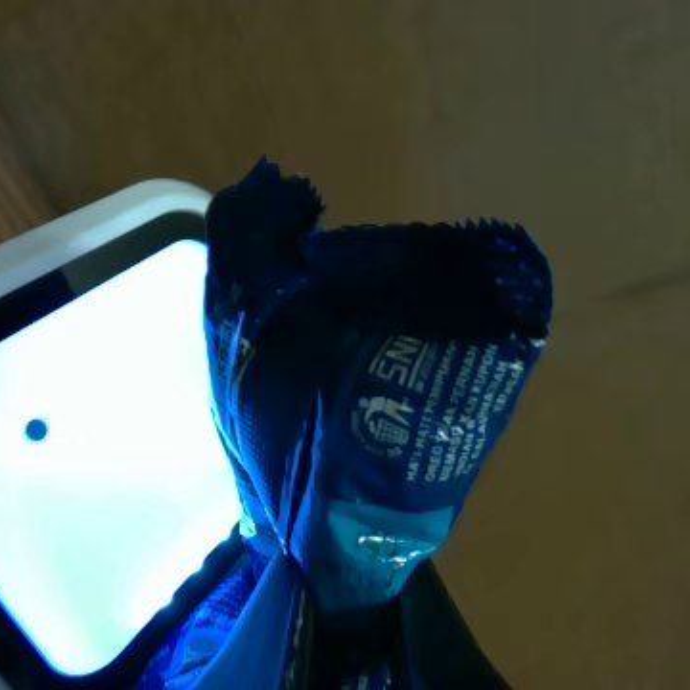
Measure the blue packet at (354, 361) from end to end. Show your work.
True span ~ 4.4 cm
Opposite edges: (301, 567), (389, 227)
Apparent span = sqrt((389 - 301)**2 + (567 - 227)**2) = 351 px
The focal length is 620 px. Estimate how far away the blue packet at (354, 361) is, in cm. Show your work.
Depth = focal length * true span / apparent span = 620 * 4.4 / 351 = 7.8 cm
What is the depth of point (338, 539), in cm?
7.5
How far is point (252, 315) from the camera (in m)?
0.084
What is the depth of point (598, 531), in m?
0.246
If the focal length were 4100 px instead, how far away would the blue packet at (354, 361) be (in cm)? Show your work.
Depth = focal length * true span / apparent span = 4100 * 4.4 / 351 = 51.4 cm
